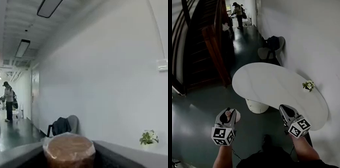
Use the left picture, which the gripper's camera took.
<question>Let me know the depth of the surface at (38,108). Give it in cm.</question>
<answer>About 320.2 cm.</answer>
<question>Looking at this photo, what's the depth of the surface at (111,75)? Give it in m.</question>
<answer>Estimated at 1.220 m.</answer>
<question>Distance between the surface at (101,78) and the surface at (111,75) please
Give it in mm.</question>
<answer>About 142 mm, straight-line.</answer>
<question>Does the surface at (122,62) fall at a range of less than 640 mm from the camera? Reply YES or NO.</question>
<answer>NO</answer>
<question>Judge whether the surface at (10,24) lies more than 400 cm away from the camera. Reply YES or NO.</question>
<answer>NO</answer>
